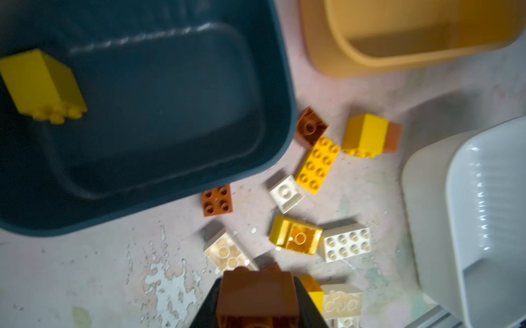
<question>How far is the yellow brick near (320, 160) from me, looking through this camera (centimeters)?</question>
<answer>22.8 centimeters</answer>
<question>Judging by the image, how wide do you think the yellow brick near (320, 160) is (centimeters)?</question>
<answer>3.2 centimeters</answer>
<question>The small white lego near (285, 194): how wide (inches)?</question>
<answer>1.4 inches</answer>
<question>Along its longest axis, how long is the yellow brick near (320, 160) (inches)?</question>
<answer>2.5 inches</answer>
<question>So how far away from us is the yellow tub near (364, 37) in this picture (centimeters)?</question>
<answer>23.0 centimeters</answer>
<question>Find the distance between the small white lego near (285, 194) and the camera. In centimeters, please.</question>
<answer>22.7 centimeters</answer>
